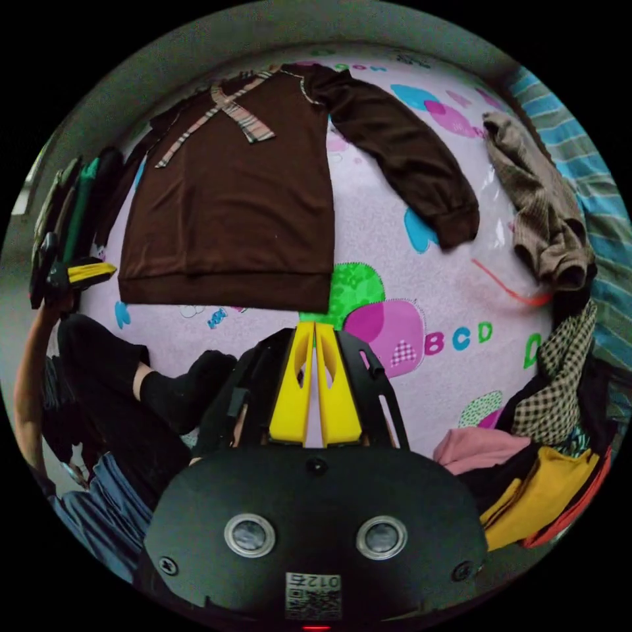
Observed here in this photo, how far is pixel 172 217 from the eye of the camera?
0.252m

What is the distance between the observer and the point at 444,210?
215 mm

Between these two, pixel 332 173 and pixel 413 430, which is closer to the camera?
pixel 332 173

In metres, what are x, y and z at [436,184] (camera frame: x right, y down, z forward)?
(0.193, -0.221, 0.211)

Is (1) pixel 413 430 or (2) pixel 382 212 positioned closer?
(2) pixel 382 212

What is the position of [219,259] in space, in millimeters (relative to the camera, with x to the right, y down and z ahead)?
(-150, -96, 252)

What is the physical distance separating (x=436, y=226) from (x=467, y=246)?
74 millimetres

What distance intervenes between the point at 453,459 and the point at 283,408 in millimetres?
454

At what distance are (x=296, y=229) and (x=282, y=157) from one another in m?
0.140

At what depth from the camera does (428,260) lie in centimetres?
23.8

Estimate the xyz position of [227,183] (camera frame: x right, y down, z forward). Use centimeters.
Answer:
(-15.0, -23.0, 23.6)

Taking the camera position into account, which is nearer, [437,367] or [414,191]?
[414,191]

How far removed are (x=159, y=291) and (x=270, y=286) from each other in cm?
23.5

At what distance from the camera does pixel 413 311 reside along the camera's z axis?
0.823ft

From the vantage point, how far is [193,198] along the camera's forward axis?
0.242m

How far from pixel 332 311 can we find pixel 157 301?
332 mm

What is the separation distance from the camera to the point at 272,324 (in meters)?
0.265

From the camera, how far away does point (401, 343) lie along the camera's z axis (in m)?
0.259

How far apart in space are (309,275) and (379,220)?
131 millimetres

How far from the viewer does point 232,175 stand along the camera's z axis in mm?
234

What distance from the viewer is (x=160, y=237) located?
0.260 meters
